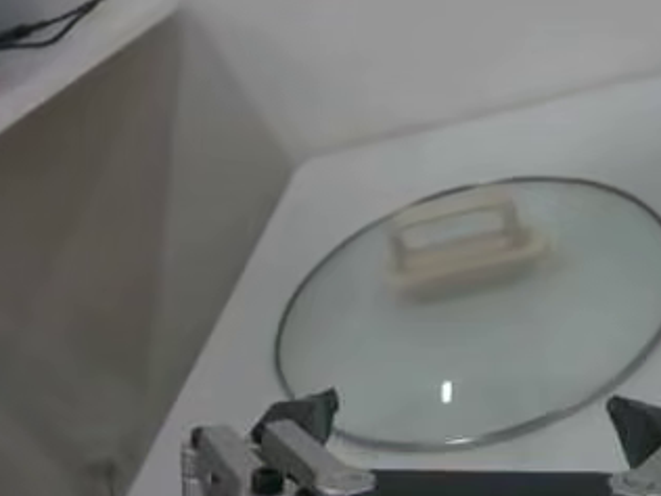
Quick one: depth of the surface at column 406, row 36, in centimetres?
68
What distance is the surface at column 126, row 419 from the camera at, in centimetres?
109
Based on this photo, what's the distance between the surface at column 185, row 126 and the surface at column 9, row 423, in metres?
0.62
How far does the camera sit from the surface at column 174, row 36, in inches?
29
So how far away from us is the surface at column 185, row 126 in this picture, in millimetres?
796
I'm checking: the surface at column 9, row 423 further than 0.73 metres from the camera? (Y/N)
Y
